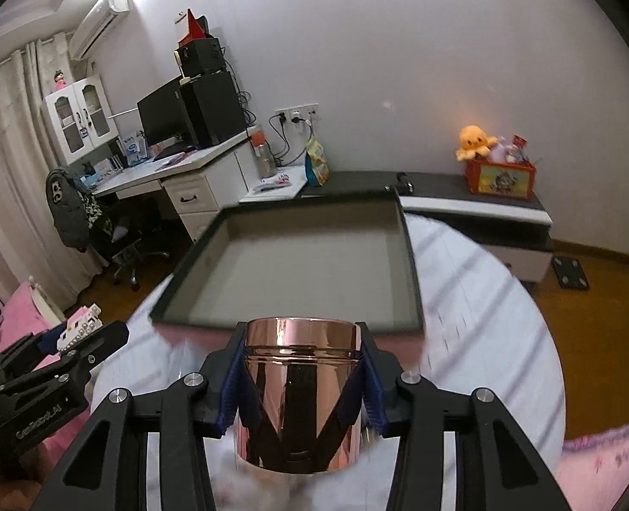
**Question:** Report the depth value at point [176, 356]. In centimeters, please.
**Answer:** It's roughly 20.6 cm from the lens.

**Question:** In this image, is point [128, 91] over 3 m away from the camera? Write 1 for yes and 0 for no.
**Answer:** 0

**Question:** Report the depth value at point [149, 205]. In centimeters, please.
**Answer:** About 165.5 cm from the camera.

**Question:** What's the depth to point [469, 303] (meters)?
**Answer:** Point [469, 303] sits about 0.245 m away.

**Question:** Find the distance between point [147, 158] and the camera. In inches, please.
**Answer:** Approximately 66.8 in.

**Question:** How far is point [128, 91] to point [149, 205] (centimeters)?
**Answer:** Just about 101.1 cm.

